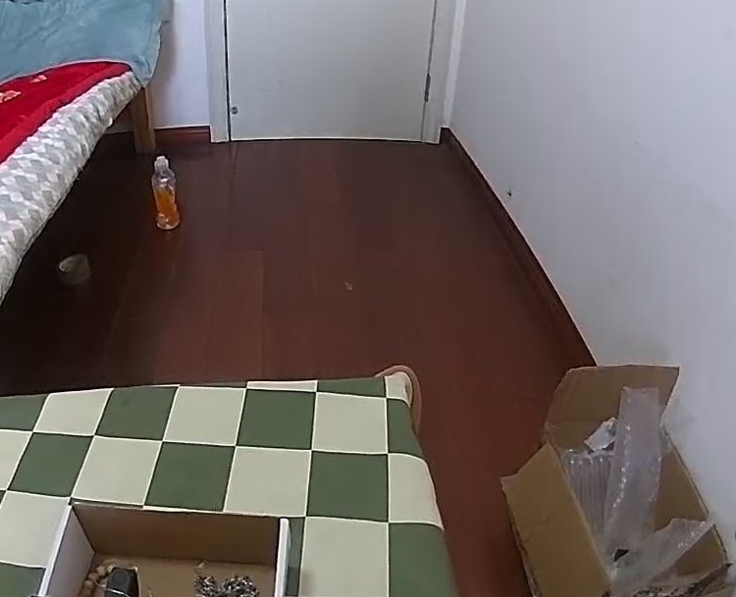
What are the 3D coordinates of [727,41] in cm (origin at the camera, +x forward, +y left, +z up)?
(79.7, -57.9, 45.0)

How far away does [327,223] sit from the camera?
184.5cm

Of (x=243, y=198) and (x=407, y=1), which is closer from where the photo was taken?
(x=243, y=198)

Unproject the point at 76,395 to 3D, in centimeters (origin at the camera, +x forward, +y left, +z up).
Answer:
(60.0, 31.8, -9.6)

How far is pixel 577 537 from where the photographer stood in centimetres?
79.0

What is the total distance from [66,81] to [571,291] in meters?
1.471

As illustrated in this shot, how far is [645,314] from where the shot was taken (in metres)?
1.095

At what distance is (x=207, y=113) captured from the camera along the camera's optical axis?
229.9 centimetres

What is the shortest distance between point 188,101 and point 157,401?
1943 mm

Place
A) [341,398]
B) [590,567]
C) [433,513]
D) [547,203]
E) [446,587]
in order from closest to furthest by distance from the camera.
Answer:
[446,587], [433,513], [341,398], [590,567], [547,203]

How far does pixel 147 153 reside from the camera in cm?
226.7

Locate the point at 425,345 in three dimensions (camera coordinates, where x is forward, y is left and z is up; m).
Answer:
(1.410, -0.134, -0.108)

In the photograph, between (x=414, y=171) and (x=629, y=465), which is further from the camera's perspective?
(x=414, y=171)

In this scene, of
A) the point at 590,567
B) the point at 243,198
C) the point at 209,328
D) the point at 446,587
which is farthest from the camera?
the point at 243,198

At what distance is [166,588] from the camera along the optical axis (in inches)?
16.90

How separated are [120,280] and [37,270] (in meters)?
0.288

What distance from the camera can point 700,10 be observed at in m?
0.855

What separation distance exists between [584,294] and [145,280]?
1107 mm

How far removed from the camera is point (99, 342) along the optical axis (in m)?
1.330

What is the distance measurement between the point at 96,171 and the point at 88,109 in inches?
31.16

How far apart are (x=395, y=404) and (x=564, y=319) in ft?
3.063

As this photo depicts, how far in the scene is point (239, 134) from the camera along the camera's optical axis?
237.3 centimetres
